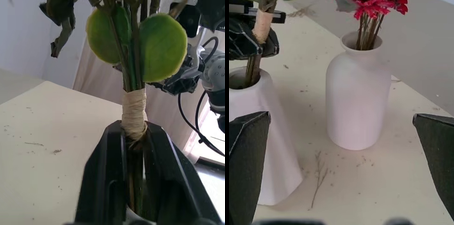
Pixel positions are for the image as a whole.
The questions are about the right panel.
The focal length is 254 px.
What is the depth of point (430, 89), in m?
0.44
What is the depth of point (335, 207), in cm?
27.4
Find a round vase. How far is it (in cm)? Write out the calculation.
Position in the image: (358, 99)
Endpoints: (325, 90), (389, 90)
Apparent size = 389 - 325 = 64 px
True size: about 7.4 cm
Distance = focal length * true size / apparent size = 254 * 7.4 / 64 = 29.4 cm
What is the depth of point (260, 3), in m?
0.17
